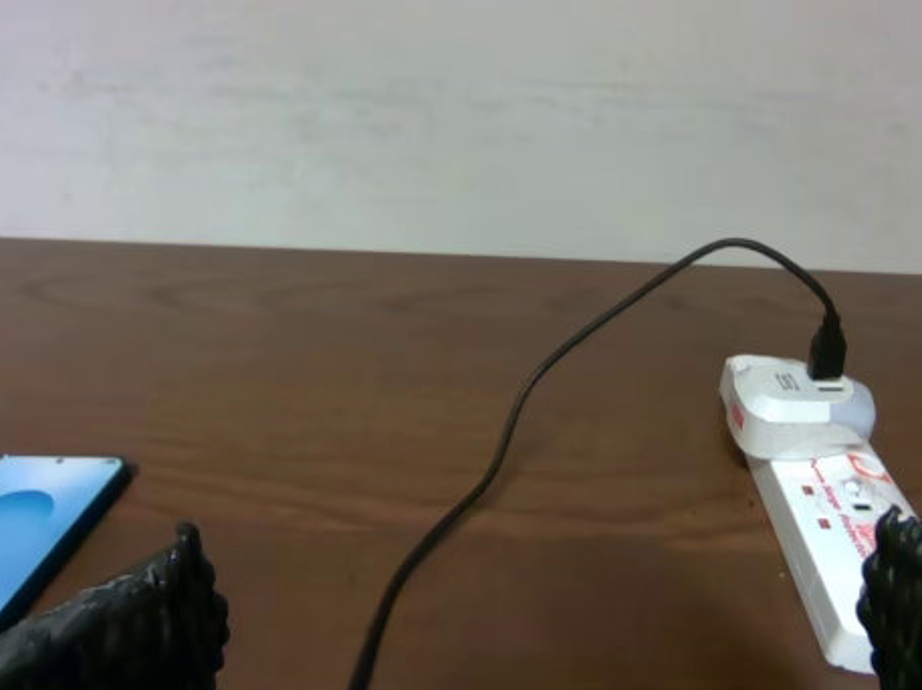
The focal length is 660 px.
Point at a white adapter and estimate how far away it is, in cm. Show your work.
Location: (801, 420)
Edges: (773, 527), (890, 478)
Apparent span = sqrt((890 - 773)^2 + (527 - 478)^2) = 127 px
Actual span: about 6.6 cm
Distance from the camera = focal length * actual span / apparent span = 660 * 6.6 / 127 = 34.3 cm
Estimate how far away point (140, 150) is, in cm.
58.2
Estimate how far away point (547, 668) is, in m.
0.263
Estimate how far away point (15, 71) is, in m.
0.550
